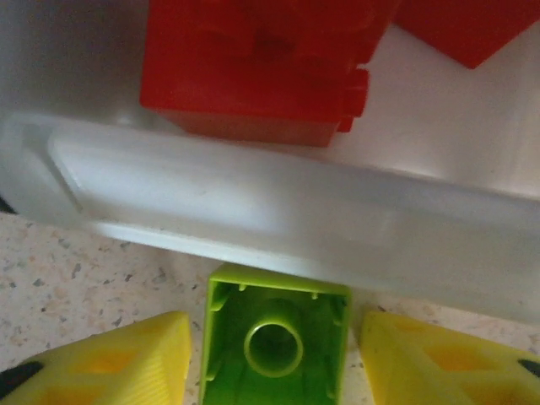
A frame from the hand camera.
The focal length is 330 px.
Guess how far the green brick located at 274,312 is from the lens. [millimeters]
76 millimeters
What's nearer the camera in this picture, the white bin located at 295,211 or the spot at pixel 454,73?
The white bin located at 295,211
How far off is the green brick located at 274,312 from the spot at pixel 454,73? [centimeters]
7.7 centimeters
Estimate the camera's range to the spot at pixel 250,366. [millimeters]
80 millimeters
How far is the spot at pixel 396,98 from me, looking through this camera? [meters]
0.088 meters
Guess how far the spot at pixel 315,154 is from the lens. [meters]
0.089 meters
